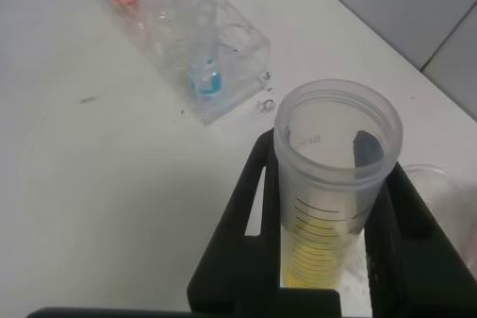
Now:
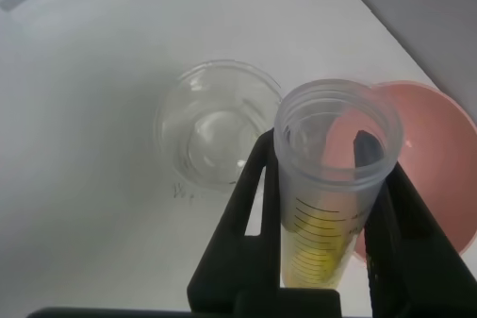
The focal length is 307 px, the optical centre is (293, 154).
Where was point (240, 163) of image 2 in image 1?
hidden
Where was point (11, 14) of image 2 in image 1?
[210, 126]
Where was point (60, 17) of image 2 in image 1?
[242, 128]
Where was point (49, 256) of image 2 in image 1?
out of view
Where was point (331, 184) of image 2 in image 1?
moved
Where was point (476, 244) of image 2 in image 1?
out of view
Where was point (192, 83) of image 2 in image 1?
hidden
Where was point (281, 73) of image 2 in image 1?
[412, 174]
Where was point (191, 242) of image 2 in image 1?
out of view
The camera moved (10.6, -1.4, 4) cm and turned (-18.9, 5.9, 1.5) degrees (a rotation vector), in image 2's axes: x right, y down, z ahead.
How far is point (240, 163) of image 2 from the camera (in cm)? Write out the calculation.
Same point in image 1: hidden, so can't triangulate
Depth by eye ≈ 27.3 cm
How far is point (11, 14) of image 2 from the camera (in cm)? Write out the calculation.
Same point in image 1: (210, 126)
Lens distortion: small
Without the rotation = (210, 126) rotated by (18.9, -5.9, -1.5) degrees = (163, 16)
Shift in x = 163 − 11 = 152 px
Pixels from centre = 163 − 293 = -130 px
Depth = (focal length × move right − pixels from centre × move ahead) ÷ shift = (307 × 10.6 − (-130) × 4) ÷ 152 = (3254.2 − (-520)) ÷ 152 = 3774.2 ÷ 152 = 24.8 cm
